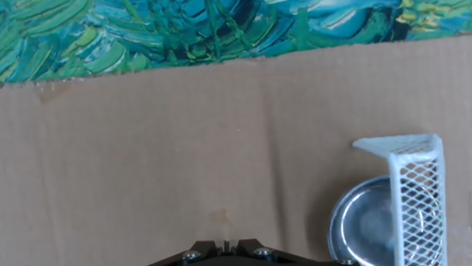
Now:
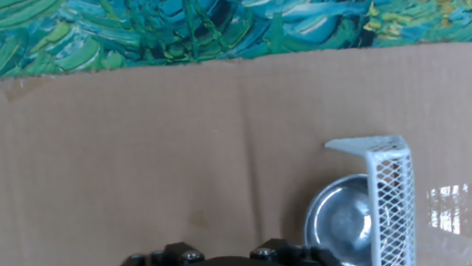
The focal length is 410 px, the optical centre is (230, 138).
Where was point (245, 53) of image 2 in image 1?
[268, 51]
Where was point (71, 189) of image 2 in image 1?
[100, 186]
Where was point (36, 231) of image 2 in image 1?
[69, 226]
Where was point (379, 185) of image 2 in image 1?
[403, 189]
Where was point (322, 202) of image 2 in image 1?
[349, 204]
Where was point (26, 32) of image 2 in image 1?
[57, 37]
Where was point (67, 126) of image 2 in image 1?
[96, 126]
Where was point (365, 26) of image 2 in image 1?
[398, 19]
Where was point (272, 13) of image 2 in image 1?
[297, 9]
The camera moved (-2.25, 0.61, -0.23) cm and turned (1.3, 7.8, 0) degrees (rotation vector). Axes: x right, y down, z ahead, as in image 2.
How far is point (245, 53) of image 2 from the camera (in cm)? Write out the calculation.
Same point in image 1: (268, 51)
Lens distortion: small
With the camera's turn undone = (268, 51) rotated by (-1.3, -7.8, 0) degrees = (212, 61)
Parallax in x = 212 − 245 = -33 px
Pixels from centre = 212 − 230 = -18 px
Depth = (focal length × move right − pixels from centre × move ahead) / parallax = (410 × (-2.25) − (-18) × (-0.23)) / (-33) = (-922.5 − 4.14) / (-33) = -926.64 / (-33) = 28.1 cm
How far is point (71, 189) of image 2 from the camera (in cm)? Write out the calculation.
Same point in image 1: (100, 186)
Lens distortion: small
With the camera's turn undone = (100, 186) rotated by (-1.3, -7.8, 0) degrees = (35, 198)
Parallax in x = 35 − 71 = -36 px
Pixels from centre = 35 − 230 = -195 px
Depth = (focal length × move right − pixels from centre × move ahead) / parallax = (410 × (-2.25) − (-195) × (-0.23)) / (-36) = (-922.5 − 44.85) / (-36) = -967.35 / (-36) = 26.9 cm
